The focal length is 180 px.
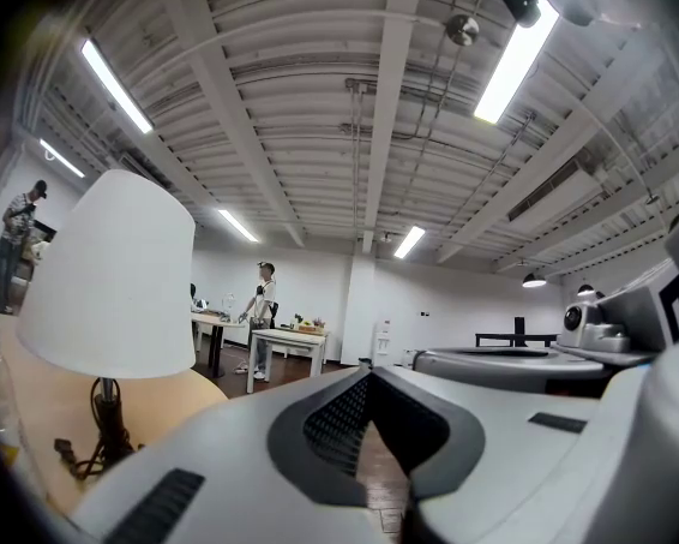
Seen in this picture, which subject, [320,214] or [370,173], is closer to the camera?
[370,173]

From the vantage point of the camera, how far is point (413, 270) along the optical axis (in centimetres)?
381.8

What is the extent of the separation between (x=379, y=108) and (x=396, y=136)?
1.872 ft

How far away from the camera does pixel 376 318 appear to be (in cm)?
359.9

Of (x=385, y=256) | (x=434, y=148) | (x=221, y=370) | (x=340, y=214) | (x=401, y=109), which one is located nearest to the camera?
(x=401, y=109)

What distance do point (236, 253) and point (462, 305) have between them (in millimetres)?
5498

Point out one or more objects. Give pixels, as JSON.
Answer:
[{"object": "shade", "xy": [113, 275]}]

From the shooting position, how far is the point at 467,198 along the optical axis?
2141 millimetres

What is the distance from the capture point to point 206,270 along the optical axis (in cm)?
408.8

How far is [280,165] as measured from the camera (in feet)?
7.408

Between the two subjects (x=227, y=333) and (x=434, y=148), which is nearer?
(x=434, y=148)

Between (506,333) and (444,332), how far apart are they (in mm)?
1920

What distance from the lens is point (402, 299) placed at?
3677 millimetres

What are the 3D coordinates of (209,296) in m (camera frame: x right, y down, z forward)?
(-3.137, 0.552, 3.938)

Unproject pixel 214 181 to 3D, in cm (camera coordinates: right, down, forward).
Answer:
(-218.3, -152.8, 267.9)

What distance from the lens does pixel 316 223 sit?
11.092 ft

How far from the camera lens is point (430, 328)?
348.1cm

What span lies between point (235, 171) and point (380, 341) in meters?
3.802
